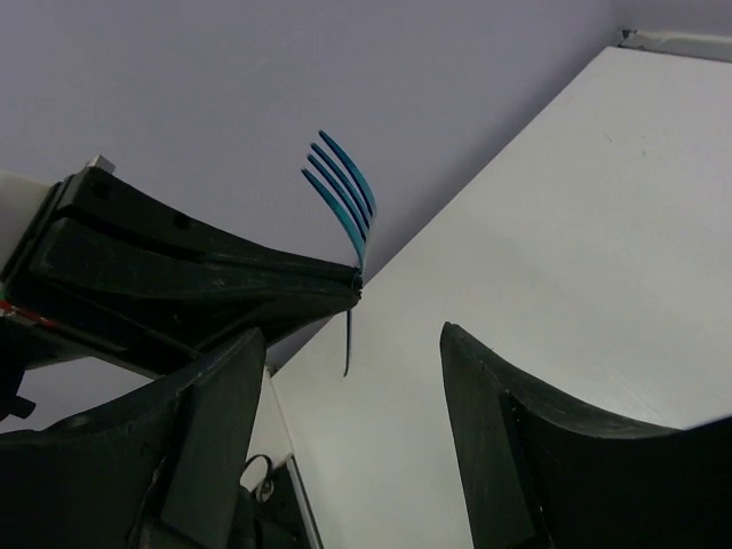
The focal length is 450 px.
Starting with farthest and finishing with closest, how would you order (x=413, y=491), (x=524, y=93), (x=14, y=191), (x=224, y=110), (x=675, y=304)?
(x=524, y=93)
(x=224, y=110)
(x=413, y=491)
(x=675, y=304)
(x=14, y=191)

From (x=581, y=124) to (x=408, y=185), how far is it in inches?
9.42

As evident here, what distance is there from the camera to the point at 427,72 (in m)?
0.570

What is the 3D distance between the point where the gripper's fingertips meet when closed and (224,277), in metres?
0.070

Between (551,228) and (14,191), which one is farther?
(551,228)

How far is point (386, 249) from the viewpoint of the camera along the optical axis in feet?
2.284

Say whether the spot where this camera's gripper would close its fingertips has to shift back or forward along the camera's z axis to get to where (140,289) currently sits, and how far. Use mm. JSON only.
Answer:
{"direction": "forward", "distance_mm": 24}

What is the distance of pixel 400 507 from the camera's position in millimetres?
461

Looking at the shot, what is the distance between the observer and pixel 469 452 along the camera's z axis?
0.358 feet

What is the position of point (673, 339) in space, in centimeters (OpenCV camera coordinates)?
(26.7, 5.4, 39.1)

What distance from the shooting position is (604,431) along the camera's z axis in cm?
6.1

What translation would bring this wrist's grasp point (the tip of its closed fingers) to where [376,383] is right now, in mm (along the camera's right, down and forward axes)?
(16, 113, 416)

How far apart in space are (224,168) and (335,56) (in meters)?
0.186

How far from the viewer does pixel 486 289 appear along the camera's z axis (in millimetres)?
538

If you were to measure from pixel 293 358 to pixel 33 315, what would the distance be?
54.1 centimetres

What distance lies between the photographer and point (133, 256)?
176 millimetres

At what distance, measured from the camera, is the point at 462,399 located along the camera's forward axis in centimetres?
11.5

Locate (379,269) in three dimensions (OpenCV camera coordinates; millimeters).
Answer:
(17, -13, 711)

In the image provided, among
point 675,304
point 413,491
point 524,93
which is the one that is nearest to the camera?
point 675,304

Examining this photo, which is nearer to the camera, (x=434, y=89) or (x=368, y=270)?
(x=434, y=89)

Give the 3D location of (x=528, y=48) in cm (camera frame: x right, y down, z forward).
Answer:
(21.6, -30.8, 60.2)

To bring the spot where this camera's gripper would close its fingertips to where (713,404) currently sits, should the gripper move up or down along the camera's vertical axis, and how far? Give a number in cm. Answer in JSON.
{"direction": "down", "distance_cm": 8.0}

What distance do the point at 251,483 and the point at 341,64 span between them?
0.544 metres

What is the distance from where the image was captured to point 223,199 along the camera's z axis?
0.564 meters

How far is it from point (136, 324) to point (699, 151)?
0.545 m

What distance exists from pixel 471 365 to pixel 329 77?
502mm
